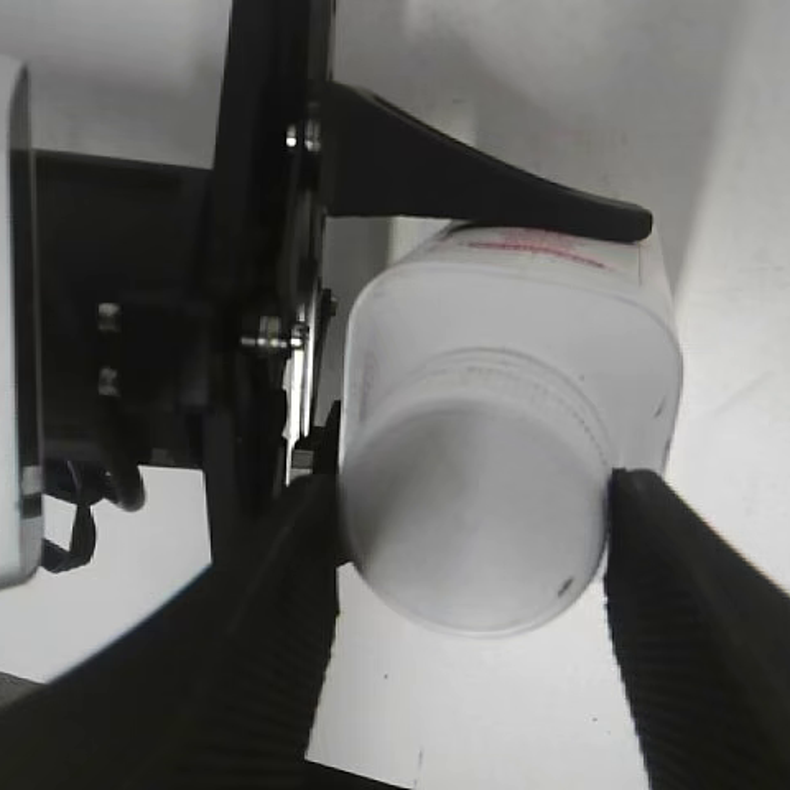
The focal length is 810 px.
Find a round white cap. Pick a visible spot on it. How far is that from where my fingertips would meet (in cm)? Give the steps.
Where the fingertips would meet: at (474, 534), depth ≈ 12.1 cm
Round white cap: at (471, 511), depth ≈ 11.5 cm
Ahead = object depth − fingertip depth = 11.5 − 12.1 = -0.6 cm
Right of the fingertips ≈ 0.0 cm
Down from the fingertips ≈ -0.5 cm
Straight-line distance = √(ahead² + right² + down²) = √((-0.6)² + 0.0² + (-0.5)²) = 0.8 cm
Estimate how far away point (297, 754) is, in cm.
9.9
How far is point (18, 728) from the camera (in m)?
0.063
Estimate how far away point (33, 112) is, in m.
0.250
